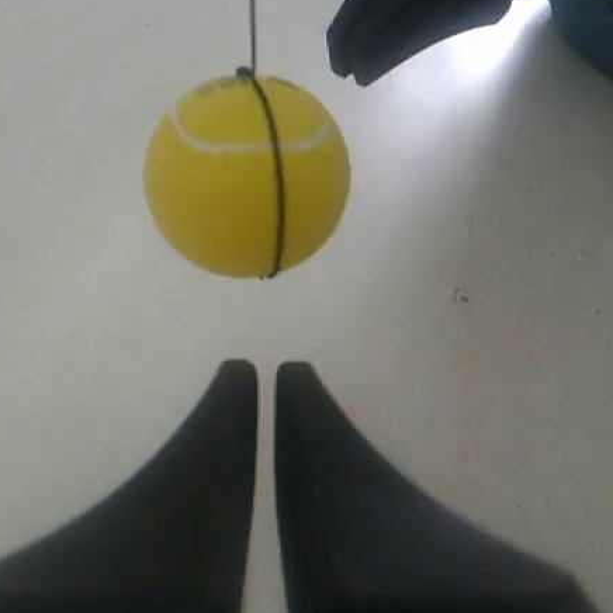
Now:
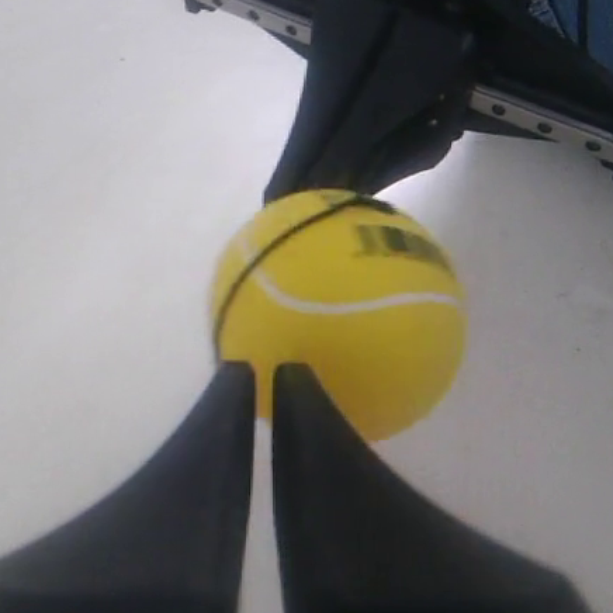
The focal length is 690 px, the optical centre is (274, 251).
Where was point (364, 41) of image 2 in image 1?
moved
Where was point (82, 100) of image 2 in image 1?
[107, 69]
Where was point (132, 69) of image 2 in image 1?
[158, 33]
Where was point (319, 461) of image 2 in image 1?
on the gripper
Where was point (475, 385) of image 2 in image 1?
[486, 353]
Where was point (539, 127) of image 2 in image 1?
moved
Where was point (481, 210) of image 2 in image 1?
[509, 165]
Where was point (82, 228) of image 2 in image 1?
[102, 202]
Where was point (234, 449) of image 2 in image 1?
on the gripper
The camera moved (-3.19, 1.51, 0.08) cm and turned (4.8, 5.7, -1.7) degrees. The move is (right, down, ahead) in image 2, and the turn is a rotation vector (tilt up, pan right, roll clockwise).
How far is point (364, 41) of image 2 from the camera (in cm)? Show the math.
Same point in image 1: it moved, so can't triangulate
Estimated depth ~ 18.4 cm
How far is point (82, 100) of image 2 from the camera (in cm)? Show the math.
Same point in image 1: (107, 69)
Lens distortion: small
Without the rotation = (107, 69) rotated by (-4.8, -5.7, 1.7) degrees = (41, 119)
Shift in x = 41 - 82 = -41 px
Pixels from centre = 41 - 274 = -233 px
Depth = (focal length * move right - pixels from centre * move ahead) / shift = (690 * (-3.19) - (-233) * 0.08) / (-41) = (-2201.1 - (-18.64)) / (-41) = -2182.46 / (-41) = 53.2 cm
